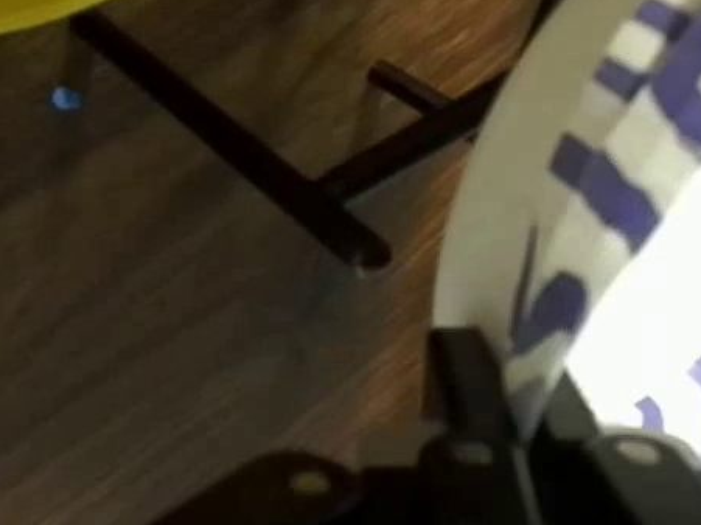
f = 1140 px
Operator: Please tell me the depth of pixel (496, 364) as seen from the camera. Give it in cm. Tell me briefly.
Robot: Pixel (496, 364) sits 15.6 cm from the camera.
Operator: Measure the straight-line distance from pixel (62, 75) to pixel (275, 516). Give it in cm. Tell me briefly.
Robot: A straight line from pixel (62, 75) to pixel (275, 516) would be 18.5 cm long.
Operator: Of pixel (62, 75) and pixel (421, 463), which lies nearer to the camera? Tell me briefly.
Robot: Out of pixel (62, 75) and pixel (421, 463), closest to the camera is pixel (421, 463).
